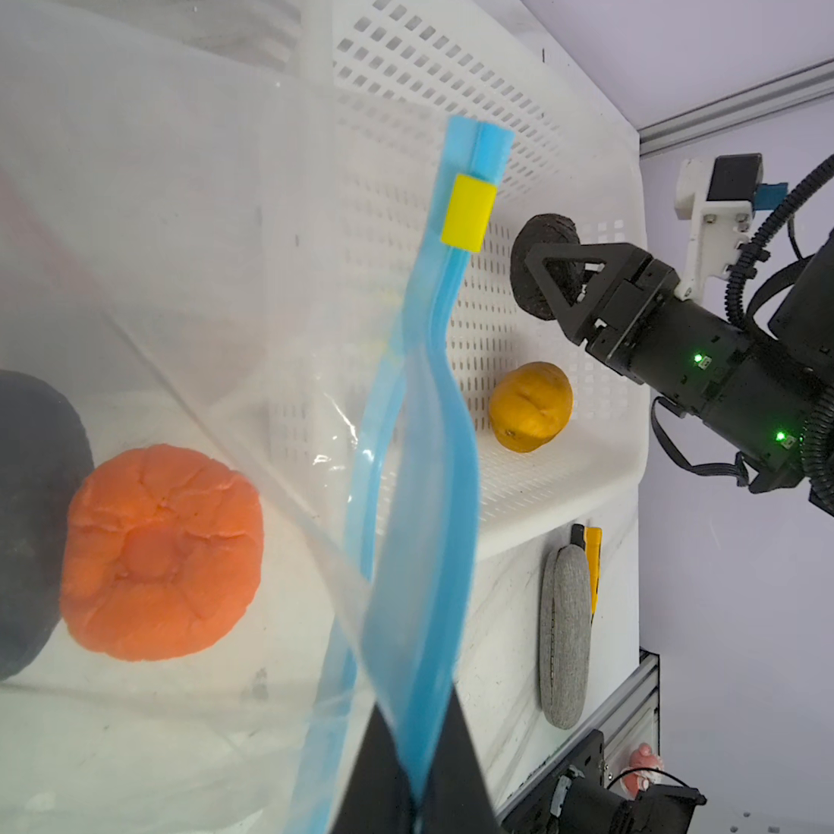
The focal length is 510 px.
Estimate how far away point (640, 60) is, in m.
0.61
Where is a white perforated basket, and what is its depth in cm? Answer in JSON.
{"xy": [420, 47], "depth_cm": 26.9}
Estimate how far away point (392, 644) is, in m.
0.09
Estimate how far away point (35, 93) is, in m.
0.21
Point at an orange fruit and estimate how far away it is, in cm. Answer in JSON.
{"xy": [531, 404], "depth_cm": 40.2}
